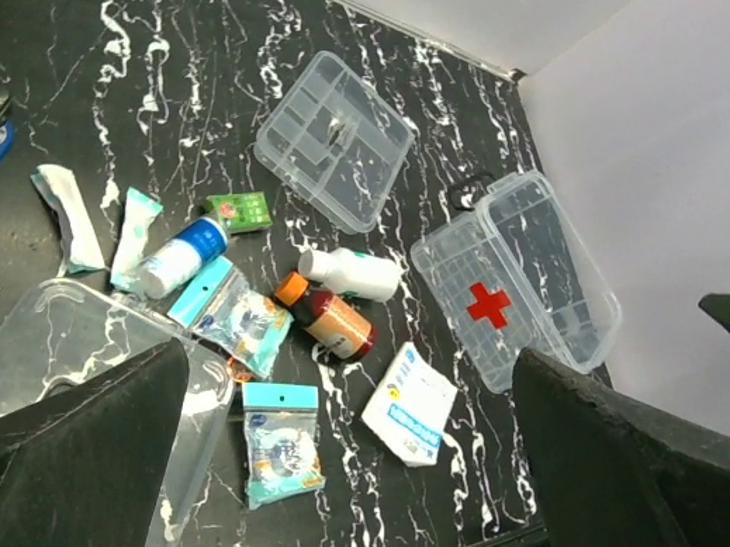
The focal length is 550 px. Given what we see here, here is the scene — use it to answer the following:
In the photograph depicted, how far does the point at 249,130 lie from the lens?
575 mm

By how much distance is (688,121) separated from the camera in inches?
32.97

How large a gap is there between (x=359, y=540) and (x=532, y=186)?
0.43m

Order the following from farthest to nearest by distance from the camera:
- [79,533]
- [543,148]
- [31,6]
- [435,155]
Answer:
[543,148] → [435,155] → [31,6] → [79,533]

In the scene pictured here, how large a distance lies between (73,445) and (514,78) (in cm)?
110.0

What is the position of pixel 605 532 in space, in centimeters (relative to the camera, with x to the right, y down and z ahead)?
(4.1, 4.4, 9.2)

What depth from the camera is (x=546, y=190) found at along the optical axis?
66.5cm

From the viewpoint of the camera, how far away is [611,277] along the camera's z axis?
2.975 feet

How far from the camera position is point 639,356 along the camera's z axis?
2.834 ft

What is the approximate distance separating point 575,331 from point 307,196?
38.1cm

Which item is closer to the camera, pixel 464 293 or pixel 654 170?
pixel 464 293

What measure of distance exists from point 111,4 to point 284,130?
201 mm

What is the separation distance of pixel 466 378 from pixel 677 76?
0.60 m

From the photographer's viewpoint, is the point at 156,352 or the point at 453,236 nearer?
the point at 156,352

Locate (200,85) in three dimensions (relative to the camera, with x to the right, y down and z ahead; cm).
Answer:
(-16.7, -19.1, 55.7)

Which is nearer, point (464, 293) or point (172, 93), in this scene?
point (172, 93)

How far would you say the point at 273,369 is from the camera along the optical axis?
48.8 centimetres

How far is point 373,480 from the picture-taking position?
510mm

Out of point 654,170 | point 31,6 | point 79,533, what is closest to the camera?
point 79,533

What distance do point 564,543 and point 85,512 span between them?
9.1cm

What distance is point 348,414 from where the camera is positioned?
520 millimetres

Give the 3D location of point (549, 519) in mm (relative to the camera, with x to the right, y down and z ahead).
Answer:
(40, 53, 118)

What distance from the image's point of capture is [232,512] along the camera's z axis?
0.42 metres
